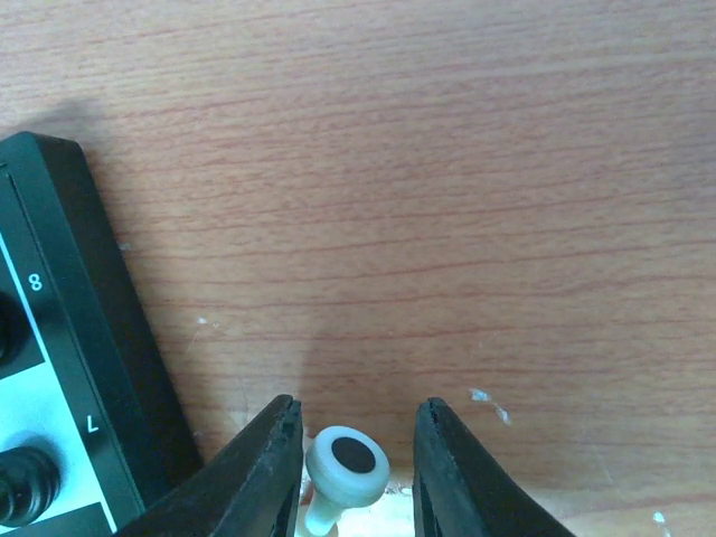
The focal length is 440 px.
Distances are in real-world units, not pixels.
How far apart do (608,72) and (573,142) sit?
0.050 ft

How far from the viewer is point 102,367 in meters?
0.090

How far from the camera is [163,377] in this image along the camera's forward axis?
101 mm

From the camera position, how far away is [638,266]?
0.289 ft

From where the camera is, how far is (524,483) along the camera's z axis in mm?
94

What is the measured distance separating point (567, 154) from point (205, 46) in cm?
8.2

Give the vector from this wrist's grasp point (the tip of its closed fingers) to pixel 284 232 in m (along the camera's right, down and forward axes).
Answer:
(-0.018, -0.040, 0.002)

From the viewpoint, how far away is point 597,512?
9.3cm

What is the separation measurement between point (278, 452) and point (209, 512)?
21 millimetres

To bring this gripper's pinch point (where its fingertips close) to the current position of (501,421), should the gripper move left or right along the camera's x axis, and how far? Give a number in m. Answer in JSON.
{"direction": "right", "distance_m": 0.030}

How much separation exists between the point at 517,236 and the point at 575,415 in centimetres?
4.0

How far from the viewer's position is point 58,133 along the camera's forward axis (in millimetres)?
104

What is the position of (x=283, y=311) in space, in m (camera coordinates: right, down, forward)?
(-0.017, 0.010, 0.099)

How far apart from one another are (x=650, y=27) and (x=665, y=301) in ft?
0.178

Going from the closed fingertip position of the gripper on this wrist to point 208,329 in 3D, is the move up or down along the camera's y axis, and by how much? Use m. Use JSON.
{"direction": "up", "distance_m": 0.018}

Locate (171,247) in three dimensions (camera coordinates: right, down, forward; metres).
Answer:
(-0.043, -0.004, 0.102)

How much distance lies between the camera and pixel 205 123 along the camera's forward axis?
99 mm

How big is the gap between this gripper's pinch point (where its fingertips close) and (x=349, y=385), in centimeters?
0.7

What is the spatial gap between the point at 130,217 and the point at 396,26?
0.243ft

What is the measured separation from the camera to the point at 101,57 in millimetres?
102

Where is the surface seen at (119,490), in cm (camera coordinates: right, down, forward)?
(-5.0, 4.7, 9.0)

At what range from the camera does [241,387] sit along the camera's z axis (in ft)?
0.335
